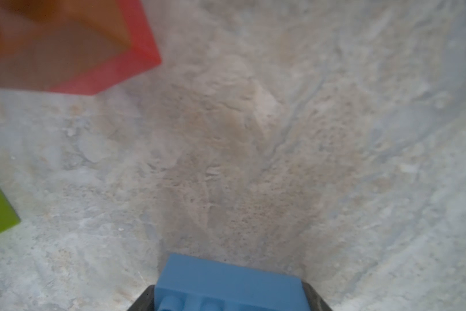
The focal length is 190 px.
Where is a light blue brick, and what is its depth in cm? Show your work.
Pixel: (241, 304)
Edge pixels: (154, 298), (306, 298)
Apparent size = 306 − 154 = 152 px
True size ≈ 6.2 cm
Depth = focal length × true size ÷ apparent size = 190 × 6.2 ÷ 152 = 7.8 cm
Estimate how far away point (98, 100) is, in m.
0.076
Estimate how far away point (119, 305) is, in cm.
11.3
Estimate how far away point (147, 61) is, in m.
0.064
